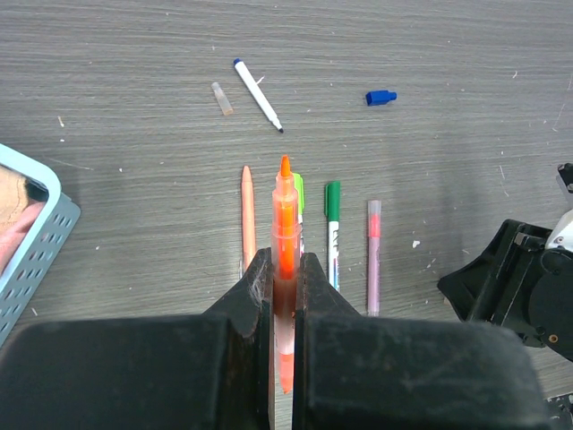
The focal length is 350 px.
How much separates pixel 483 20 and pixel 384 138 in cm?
23.1

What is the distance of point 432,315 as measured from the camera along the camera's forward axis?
14.74 inches

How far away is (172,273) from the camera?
0.317m

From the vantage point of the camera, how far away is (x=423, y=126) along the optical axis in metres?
0.405

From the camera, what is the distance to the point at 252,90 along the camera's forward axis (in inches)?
13.93

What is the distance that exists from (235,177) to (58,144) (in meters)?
0.159

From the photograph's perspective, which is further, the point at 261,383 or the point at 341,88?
the point at 341,88

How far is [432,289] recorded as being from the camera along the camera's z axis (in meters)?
0.379

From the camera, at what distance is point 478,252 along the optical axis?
400 millimetres

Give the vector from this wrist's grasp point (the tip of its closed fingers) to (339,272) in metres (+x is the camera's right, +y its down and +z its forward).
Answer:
(0.055, 0.040, 0.206)

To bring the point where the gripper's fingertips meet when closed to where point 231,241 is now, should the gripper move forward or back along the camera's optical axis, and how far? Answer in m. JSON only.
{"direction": "forward", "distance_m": 0.185}

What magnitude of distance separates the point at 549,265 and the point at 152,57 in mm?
383

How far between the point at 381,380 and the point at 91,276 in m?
0.325

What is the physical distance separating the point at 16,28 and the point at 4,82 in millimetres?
53

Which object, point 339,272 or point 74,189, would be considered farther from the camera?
point 339,272

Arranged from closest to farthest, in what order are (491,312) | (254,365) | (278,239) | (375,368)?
(375,368)
(254,365)
(278,239)
(491,312)

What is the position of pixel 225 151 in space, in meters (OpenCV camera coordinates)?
(-0.061, -0.063, 0.345)

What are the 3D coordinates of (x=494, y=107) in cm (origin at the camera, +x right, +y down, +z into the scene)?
(26.0, -13.6, 43.4)

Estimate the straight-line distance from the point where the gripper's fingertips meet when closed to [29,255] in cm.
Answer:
19.3

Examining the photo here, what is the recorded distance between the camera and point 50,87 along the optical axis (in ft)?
1.030

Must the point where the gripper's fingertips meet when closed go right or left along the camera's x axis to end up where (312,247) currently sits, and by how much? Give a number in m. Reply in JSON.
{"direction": "right", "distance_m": 0.027}

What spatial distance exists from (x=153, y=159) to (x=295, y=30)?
20.9cm

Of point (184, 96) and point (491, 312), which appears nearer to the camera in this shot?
point (491, 312)

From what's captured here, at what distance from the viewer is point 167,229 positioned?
322 mm

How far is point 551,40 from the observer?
474 millimetres

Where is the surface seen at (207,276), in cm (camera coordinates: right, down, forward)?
(-7.4, 5.5, 32.4)

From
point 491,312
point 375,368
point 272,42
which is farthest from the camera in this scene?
point 272,42
